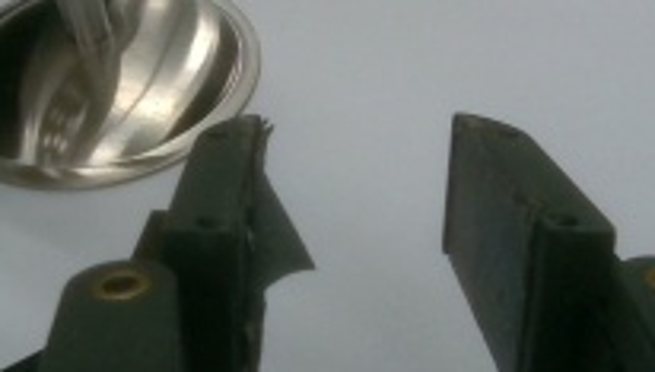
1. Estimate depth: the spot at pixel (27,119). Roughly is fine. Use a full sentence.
The z-distance from the camera to the spot at pixel (27,119) is 0.28 m.
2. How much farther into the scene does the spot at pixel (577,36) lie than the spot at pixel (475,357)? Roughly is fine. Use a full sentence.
Seen from the camera, the spot at pixel (577,36) lies further off than the spot at pixel (475,357) by about 0.12 m.
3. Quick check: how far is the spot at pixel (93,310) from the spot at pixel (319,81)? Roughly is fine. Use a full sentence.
The spot at pixel (319,81) lies at a distance from the spot at pixel (93,310) of about 0.26 m.
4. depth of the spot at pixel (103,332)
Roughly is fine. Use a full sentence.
The camera is separated from the spot at pixel (103,332) by 0.06 m.
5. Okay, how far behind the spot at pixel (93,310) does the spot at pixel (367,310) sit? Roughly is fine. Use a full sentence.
In this image, the spot at pixel (367,310) is behind the spot at pixel (93,310) by roughly 0.18 m.
